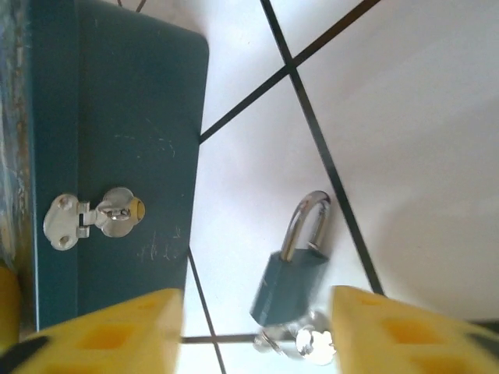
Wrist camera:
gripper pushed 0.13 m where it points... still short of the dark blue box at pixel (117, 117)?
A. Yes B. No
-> B.
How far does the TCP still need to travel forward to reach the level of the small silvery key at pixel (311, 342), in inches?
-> 0.5 in
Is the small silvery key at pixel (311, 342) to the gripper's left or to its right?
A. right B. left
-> A.
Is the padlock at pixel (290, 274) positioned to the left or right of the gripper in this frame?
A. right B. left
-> A.
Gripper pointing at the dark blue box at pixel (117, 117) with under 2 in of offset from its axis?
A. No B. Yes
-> A.
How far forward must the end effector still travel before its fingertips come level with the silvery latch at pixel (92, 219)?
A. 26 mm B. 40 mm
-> B.
